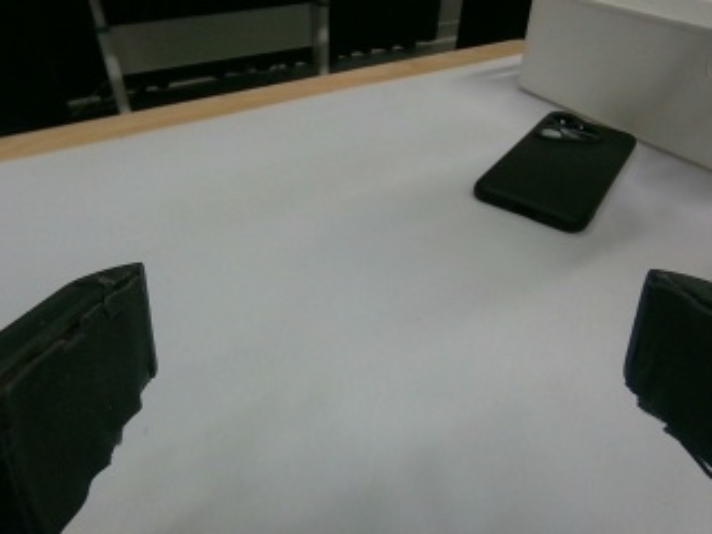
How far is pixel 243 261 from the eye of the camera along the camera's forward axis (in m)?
0.27

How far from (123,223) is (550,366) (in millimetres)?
256

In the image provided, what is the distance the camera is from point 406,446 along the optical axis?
0.629 ft

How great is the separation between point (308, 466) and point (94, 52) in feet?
5.44

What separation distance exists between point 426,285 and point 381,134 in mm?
187

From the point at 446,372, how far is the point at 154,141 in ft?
0.98

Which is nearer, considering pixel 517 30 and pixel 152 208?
pixel 152 208

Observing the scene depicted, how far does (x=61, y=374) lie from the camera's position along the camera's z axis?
0.06 meters

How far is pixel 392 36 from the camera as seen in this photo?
2.44m

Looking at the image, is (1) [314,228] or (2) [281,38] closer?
(1) [314,228]

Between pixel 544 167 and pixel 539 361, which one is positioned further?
pixel 544 167

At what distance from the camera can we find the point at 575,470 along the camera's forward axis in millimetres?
187

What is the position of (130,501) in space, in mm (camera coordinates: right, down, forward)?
(-81, 84, 168)

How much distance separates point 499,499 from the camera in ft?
0.58

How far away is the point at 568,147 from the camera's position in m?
0.38

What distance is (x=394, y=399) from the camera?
0.21 metres

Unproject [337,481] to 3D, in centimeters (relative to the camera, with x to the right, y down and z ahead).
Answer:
(-0.7, 8.0, 17.9)

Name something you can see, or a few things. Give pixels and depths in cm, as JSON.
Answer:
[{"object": "black phone", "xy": [555, 170], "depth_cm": 34.9}]
